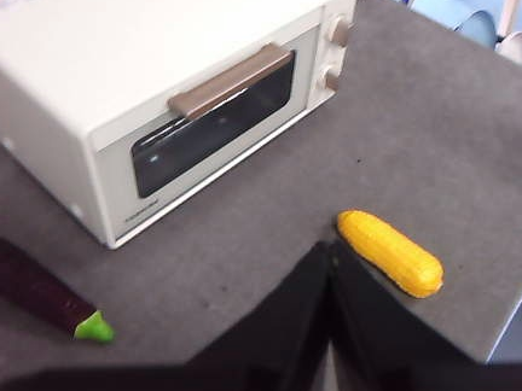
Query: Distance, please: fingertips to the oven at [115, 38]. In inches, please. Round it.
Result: 17
